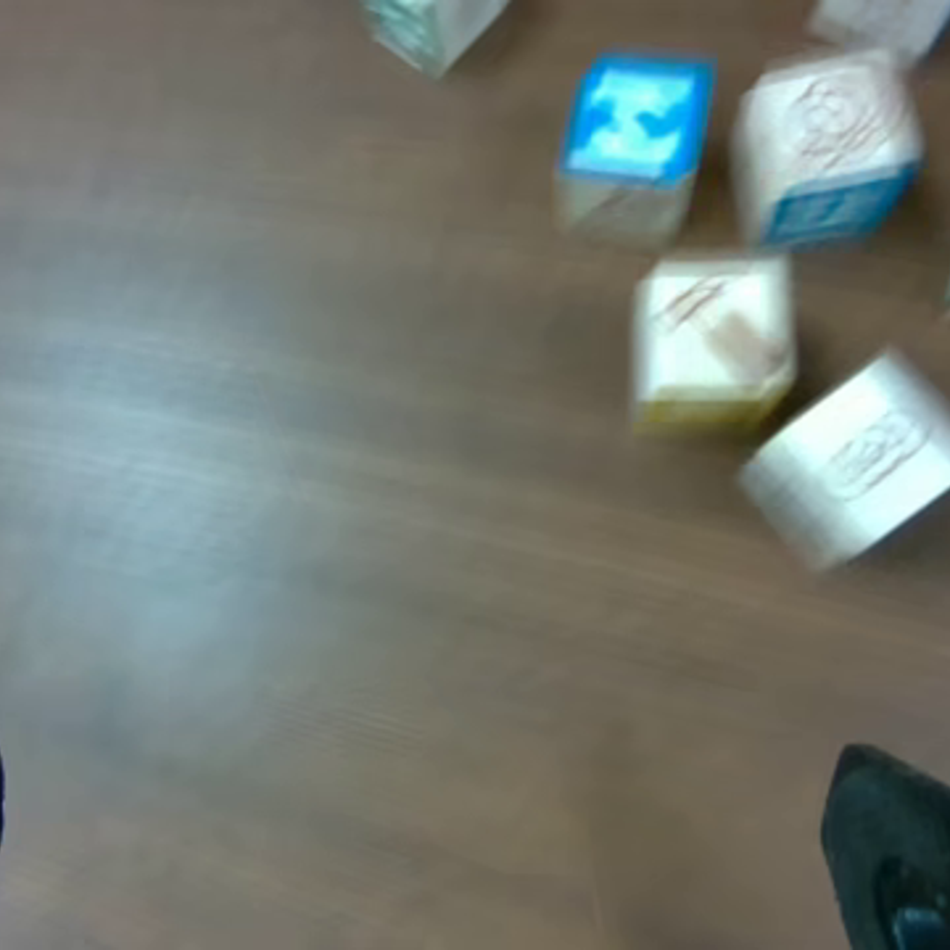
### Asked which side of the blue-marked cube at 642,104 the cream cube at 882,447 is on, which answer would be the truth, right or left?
right

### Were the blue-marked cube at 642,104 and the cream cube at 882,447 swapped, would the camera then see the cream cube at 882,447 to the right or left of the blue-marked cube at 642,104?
left

